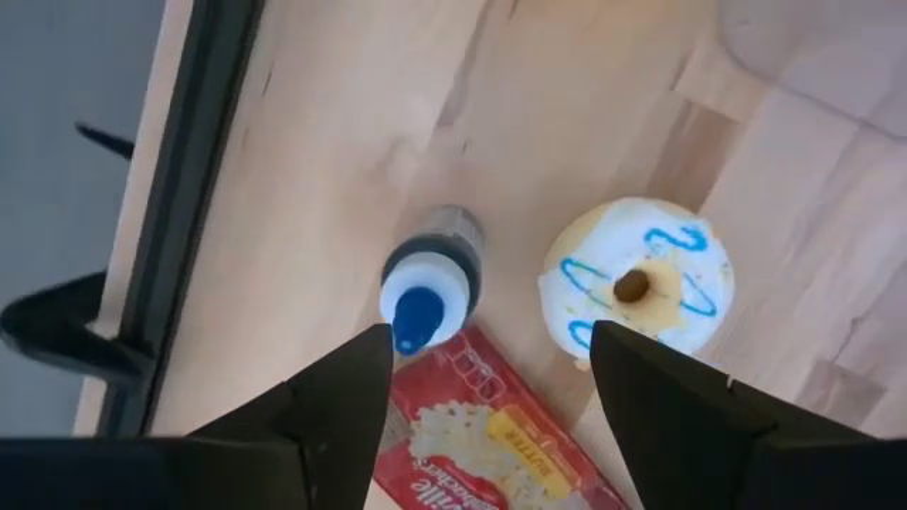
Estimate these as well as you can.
toward the small blue-capped bottle at (425, 291), the camera-relative depth direction for the red snack packet at (496, 446): closer
The gripper lines up with the small blue-capped bottle at (425, 291) by moving to the left.
The vertical direction in the image that takes the gripper toward the red snack packet at (496, 446) is down.
